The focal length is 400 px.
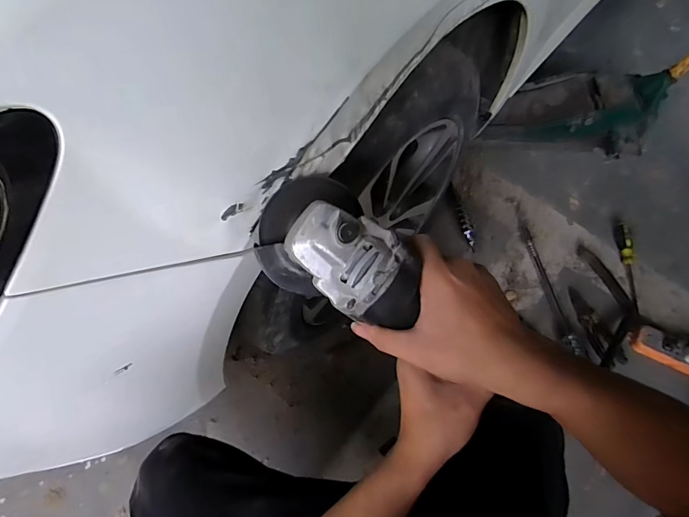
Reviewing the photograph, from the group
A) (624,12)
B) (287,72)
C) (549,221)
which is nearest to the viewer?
(287,72)

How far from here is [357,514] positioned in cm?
32.7

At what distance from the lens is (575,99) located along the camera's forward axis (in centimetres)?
125.9

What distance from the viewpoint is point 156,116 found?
0.27 meters

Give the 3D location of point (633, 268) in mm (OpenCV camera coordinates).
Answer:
(769, 26, 1108)

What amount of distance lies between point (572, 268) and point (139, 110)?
1.12 meters

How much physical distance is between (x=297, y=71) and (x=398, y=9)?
11.0cm

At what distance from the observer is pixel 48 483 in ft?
2.48

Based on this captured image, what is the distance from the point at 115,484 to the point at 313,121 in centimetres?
82.6

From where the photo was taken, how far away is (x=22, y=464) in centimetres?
40.3

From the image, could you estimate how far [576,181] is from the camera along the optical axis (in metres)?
1.36

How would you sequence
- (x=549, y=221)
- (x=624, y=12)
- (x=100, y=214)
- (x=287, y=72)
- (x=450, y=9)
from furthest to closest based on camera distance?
(x=624, y=12) > (x=549, y=221) > (x=450, y=9) > (x=287, y=72) > (x=100, y=214)

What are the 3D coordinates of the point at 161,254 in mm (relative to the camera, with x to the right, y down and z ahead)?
(-146, -3, 314)

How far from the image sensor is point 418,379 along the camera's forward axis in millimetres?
344

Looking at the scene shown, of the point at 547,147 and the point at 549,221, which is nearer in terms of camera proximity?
the point at 549,221

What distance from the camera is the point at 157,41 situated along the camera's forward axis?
0.847 feet

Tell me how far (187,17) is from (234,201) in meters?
0.13

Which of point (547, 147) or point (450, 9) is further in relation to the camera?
point (547, 147)

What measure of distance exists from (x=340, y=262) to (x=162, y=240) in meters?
0.14

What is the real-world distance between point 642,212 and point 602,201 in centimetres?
11.9

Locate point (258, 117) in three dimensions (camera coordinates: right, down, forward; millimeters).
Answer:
(-68, -110, 313)

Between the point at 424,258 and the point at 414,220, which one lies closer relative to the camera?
the point at 424,258

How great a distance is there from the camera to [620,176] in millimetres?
1376
